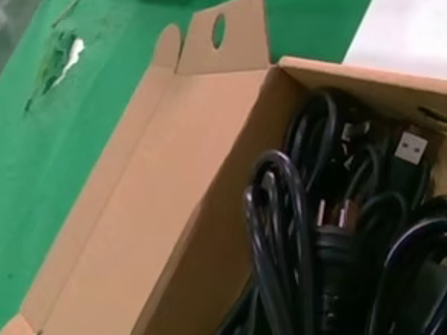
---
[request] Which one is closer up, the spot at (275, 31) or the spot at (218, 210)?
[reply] The spot at (218, 210).
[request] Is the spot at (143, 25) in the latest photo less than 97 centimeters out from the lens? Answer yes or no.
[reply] Yes.
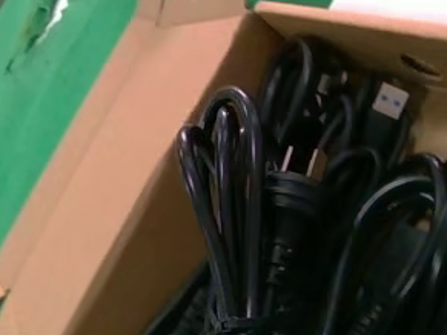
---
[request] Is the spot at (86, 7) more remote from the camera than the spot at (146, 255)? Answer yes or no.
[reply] Yes.
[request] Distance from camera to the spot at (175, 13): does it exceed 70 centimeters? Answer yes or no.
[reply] No.
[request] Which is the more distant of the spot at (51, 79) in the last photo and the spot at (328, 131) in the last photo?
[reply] The spot at (51, 79) in the last photo.
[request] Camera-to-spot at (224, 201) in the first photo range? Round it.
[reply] 33 centimeters.
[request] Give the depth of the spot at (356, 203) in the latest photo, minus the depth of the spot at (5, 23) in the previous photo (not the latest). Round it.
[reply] -330 centimeters.
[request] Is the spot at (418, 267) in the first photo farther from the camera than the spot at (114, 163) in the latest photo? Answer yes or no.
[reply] No.
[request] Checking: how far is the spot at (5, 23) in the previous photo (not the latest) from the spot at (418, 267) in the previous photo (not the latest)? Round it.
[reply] 367 centimeters.
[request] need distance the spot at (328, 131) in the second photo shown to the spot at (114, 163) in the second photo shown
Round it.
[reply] 16 centimeters.
